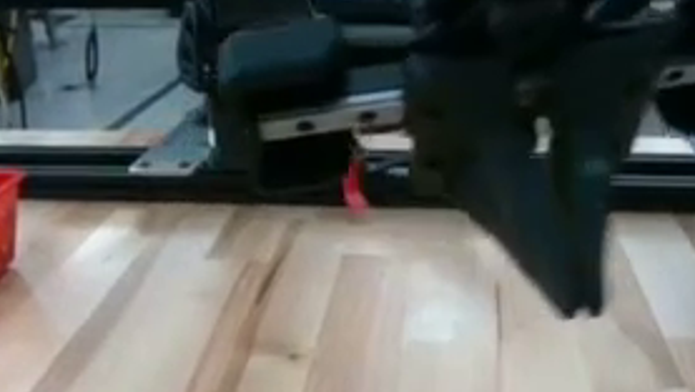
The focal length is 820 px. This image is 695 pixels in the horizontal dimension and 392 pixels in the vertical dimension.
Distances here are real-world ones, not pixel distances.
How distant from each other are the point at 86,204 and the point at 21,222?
0.049 meters

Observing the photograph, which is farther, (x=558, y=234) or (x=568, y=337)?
(x=568, y=337)

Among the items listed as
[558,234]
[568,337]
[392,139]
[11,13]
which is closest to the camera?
[558,234]

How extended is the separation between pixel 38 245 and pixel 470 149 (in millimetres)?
384

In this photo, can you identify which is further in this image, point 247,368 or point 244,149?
point 247,368

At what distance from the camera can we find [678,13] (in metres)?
0.262

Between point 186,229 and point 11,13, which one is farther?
point 11,13

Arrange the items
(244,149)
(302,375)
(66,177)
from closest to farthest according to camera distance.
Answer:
1. (244,149)
2. (302,375)
3. (66,177)

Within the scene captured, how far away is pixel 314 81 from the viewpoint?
0.247m

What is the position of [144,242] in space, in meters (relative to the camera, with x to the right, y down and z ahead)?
(-0.135, 0.031, 0.539)

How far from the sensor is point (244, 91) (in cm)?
24.4

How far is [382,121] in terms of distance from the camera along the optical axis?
26.9cm

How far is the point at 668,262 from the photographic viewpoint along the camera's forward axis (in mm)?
495

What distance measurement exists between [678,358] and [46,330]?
328 mm

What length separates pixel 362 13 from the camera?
90.0cm

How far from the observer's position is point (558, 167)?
0.241 metres

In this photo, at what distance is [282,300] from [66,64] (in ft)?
16.162

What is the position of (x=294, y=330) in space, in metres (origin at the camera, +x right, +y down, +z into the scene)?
(-0.028, 0.072, 0.427)

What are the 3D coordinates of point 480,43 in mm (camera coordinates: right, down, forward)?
(40, -45, 255)

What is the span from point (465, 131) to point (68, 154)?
49.2cm

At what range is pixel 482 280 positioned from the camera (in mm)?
478

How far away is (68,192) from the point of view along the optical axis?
2.019 ft

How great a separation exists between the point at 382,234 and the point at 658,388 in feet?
0.726
